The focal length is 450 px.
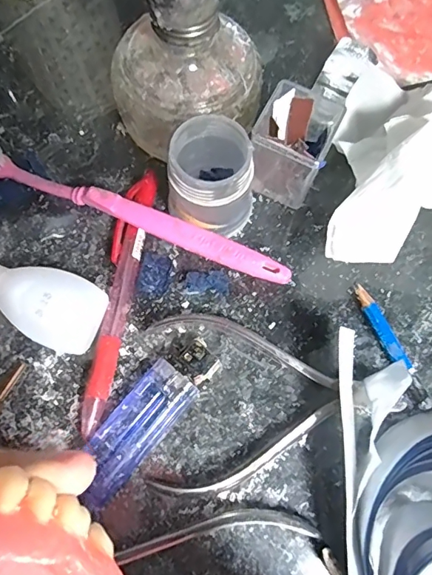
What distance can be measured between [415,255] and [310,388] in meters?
0.092

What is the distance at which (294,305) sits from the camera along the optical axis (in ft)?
0.758

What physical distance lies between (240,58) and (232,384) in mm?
158

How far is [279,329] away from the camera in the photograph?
227 mm

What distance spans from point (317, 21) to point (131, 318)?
221mm

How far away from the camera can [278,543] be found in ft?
0.651

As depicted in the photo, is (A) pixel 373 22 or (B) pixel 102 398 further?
(A) pixel 373 22

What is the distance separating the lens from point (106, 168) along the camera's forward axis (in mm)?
253

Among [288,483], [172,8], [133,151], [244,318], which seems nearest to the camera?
[172,8]

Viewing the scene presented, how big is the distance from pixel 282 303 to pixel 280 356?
3.0cm

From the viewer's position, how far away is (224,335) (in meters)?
0.226

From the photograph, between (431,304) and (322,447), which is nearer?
(322,447)

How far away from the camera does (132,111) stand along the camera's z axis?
0.223 m

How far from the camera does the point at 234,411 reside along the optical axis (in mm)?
216

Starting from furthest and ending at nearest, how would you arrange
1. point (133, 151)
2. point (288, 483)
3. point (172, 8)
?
point (133, 151), point (288, 483), point (172, 8)

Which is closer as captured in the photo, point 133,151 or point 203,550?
point 203,550

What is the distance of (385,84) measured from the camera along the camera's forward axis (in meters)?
0.254

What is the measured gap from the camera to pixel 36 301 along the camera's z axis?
21.0 centimetres

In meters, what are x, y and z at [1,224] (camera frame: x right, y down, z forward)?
(-0.114, -0.034, 0.242)

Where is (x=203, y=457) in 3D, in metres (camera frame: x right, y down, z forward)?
(-0.006, 0.078, 0.209)

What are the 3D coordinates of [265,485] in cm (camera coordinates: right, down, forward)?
(2.2, 8.9, 20.6)

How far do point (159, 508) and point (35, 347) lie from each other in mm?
96
